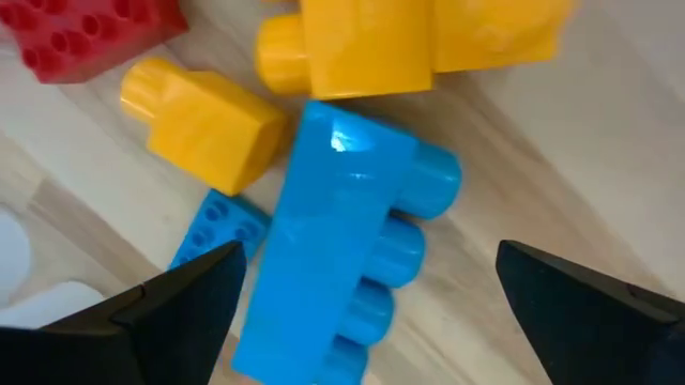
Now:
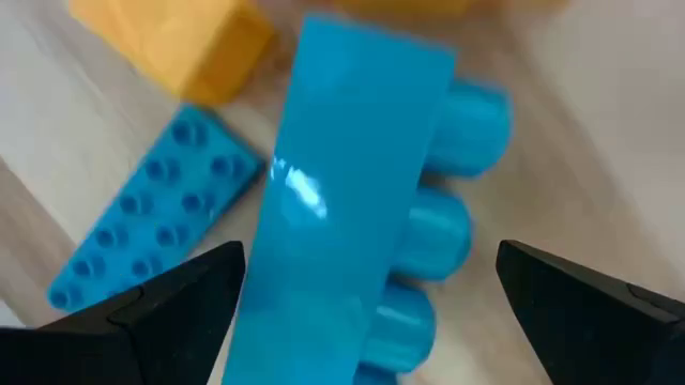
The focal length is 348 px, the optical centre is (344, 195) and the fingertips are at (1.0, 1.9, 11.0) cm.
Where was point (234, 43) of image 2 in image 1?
[262, 141]
